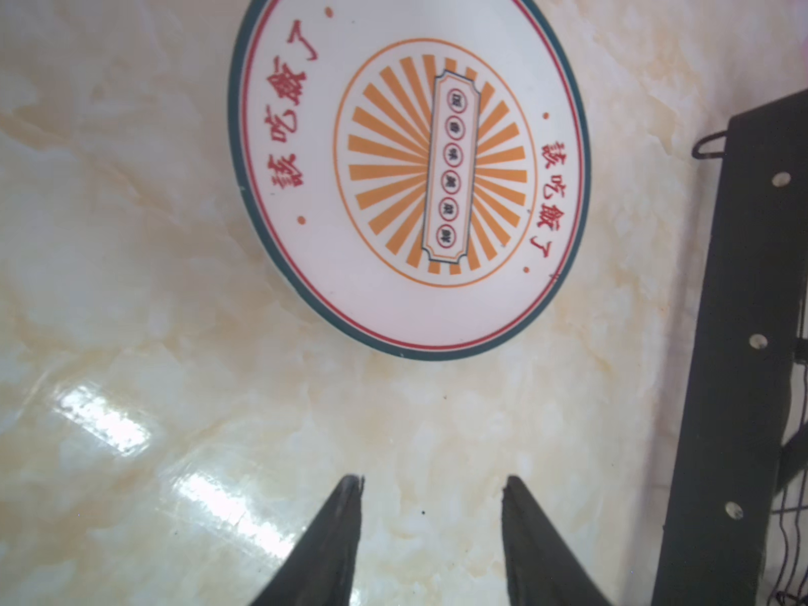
Centering the claw on the plate at (409, 142) means moving it one centimetre to the left and eight centimetres up.
